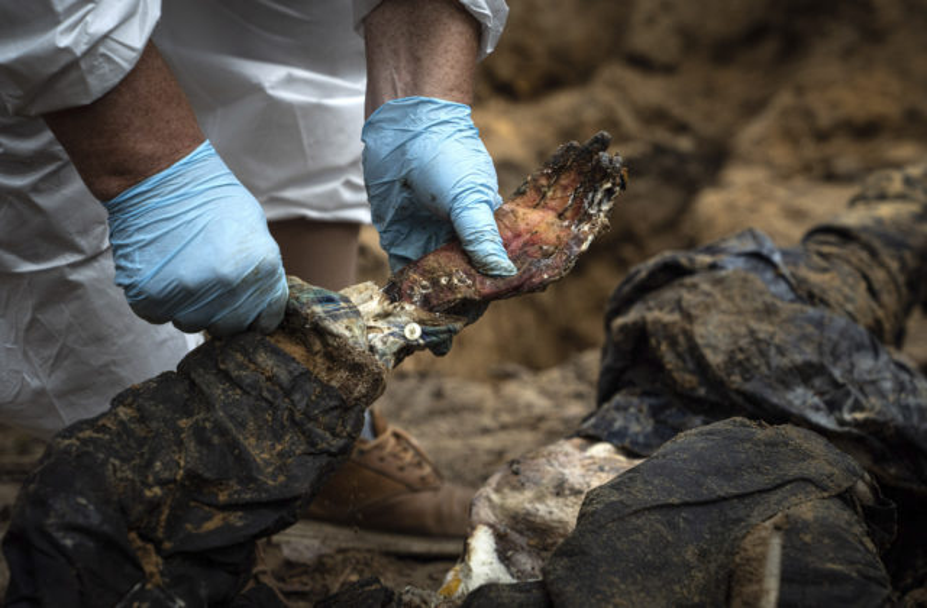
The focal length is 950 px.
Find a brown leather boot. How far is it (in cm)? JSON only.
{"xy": [393, 490], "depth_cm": 98.2}
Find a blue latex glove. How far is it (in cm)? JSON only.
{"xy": [197, 249], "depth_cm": 61.6}
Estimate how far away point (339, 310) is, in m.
0.646
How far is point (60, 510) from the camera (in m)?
0.528
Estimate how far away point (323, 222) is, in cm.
102.3
